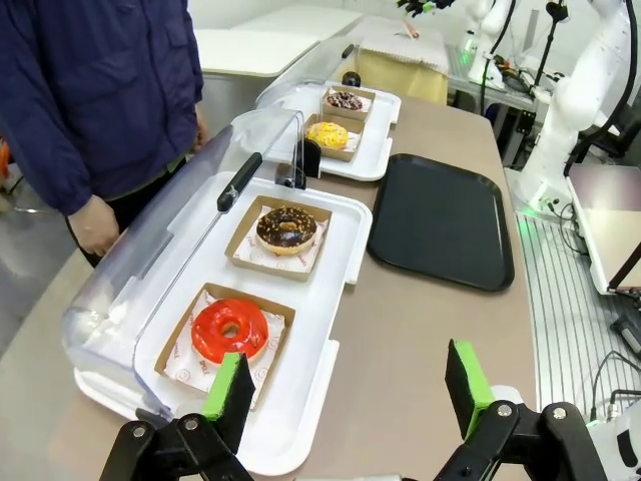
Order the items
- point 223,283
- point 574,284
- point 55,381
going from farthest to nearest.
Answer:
point 55,381 → point 574,284 → point 223,283

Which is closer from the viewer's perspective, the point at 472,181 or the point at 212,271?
the point at 212,271

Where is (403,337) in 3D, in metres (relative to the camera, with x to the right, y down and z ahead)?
(0.113, 0.125, 0.477)

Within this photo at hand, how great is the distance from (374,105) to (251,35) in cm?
89.9

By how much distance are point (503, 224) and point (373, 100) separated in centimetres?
52.6

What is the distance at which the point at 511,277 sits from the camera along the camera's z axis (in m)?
0.56

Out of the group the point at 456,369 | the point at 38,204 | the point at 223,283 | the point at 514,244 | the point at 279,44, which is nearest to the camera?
the point at 456,369

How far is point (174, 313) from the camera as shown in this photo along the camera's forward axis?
0.47 metres

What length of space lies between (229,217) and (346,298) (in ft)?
0.80

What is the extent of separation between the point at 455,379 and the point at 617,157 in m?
2.34

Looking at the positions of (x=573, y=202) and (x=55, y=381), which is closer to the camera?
(x=573, y=202)

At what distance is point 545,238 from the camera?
2.788 feet

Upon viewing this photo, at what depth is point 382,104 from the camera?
3.227ft

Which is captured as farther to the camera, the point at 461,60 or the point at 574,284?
the point at 461,60

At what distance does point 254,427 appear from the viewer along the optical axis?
370mm

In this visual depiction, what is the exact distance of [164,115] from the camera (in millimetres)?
646

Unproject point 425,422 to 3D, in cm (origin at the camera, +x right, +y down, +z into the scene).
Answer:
(12.7, 21.4, 39.4)

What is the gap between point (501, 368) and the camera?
449 millimetres

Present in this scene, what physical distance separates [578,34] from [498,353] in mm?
2991

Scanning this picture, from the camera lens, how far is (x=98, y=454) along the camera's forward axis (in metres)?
0.32

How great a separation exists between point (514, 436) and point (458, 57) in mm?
2236

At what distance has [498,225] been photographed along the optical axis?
0.67 m

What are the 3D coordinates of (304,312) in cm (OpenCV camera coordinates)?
(-2.1, 9.0, 48.7)
